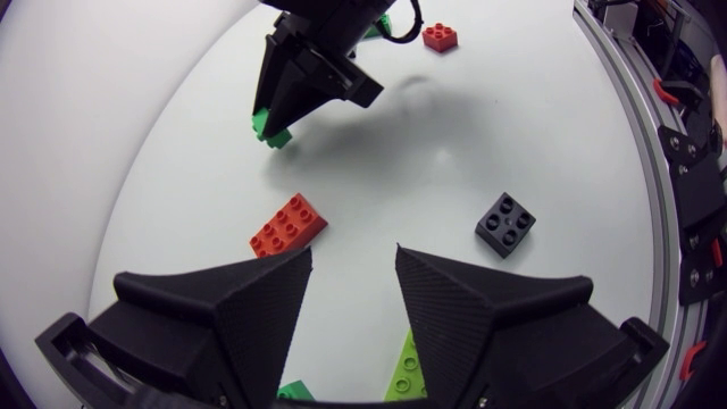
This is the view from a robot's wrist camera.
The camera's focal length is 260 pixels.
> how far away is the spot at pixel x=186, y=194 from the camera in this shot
30.4 cm from the camera.
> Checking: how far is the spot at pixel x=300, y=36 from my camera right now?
Roughly 19.6 cm.
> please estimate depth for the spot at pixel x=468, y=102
Roughly 22.2 cm.
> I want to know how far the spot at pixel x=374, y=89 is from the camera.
16.0 cm.
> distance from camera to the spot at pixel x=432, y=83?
It's about 24.8 cm away.
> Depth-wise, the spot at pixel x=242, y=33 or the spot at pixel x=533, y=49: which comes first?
The spot at pixel x=533, y=49, by the look of it.
